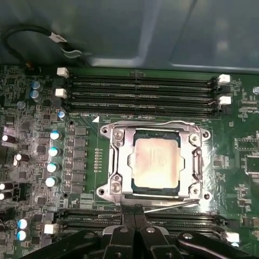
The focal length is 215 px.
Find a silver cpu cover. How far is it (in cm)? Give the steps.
Position in the image: (116, 162)
Opposite edges: (109, 160), (203, 165)
Apparent size = √((203 - 109)² + (165 - 160)²) = 94 px
Actual size ≈ 8.4 cm
Distance = focal length × actual size / apparent size = 215 × 8.4 / 94 = 19.2 cm
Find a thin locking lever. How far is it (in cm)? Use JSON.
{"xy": [179, 205], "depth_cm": 18.8}
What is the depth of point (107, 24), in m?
0.154
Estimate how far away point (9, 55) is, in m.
0.190
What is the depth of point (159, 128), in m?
0.199
